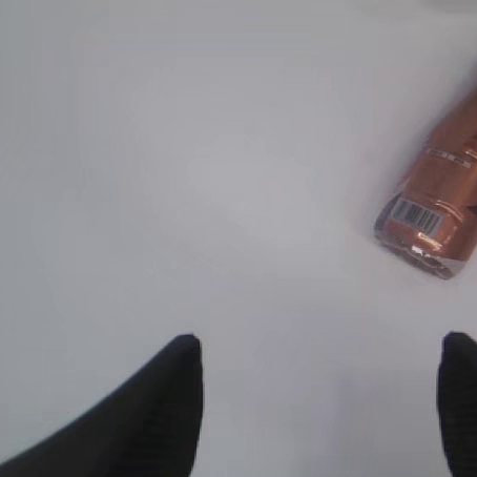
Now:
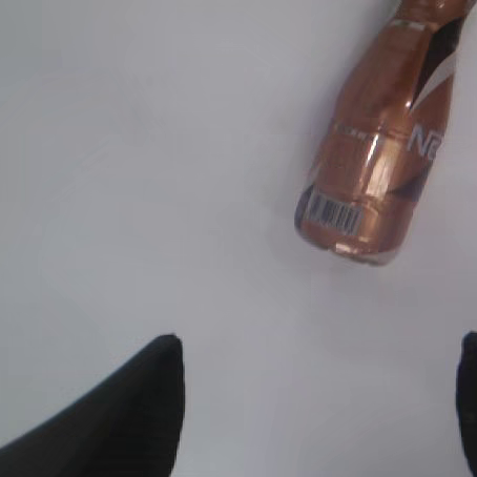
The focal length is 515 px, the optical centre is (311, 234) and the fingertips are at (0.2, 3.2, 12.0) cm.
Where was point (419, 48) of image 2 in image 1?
out of view
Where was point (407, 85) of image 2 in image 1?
out of view
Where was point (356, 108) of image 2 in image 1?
[448, 138]
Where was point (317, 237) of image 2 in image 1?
[398, 236]
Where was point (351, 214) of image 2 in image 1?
[432, 218]
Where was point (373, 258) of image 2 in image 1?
[444, 264]
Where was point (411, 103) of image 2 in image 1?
out of view
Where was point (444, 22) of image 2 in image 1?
out of view
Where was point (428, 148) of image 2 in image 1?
out of view
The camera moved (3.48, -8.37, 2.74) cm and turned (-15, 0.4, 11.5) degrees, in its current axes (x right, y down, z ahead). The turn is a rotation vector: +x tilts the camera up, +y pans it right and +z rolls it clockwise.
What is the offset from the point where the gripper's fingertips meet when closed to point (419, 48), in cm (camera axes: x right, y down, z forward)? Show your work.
Match in image 1: out of view, so can't triangulate
Depth by eye ≈ 23.3 cm
Right of the camera = (x − centre x) × depth ÷ focal length = (419 − 311) × 23.3 ÷ 515 = 4.9 cm
Down from the camera = (y − centre y) × depth ÷ focal length = (48 − 234) × 23.3 ÷ 515 = -8.4 cm
Offset = (right, down, depth) − fingertips = (4.9, -8.4, 23.3) − (0.2, 3.2, 12.0) = (4.7, -11.6, 11.3) cm
Would closing now pinch that exact spot? no
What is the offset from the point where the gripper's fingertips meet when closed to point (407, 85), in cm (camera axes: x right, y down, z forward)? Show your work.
Match in image 1: out of view, so can't triangulate
Depth by eye ≈ 23.2 cm
Right of the camera = (x − centre x) × depth ÷ focal length = (407 − 311) × 23.2 ÷ 515 = 4.3 cm
Down from the camera = (y − centre y) × depth ÷ focal length = (85 − 234) × 23.2 ÷ 515 = -6.7 cm
Offset = (right, down, depth) − fingertips = (4.3, -6.7, 23.2) − (0.2, 3.2, 12.0) = (4.1, -9.9, 11.2) cm
Would closing now pinch that exact spot? no
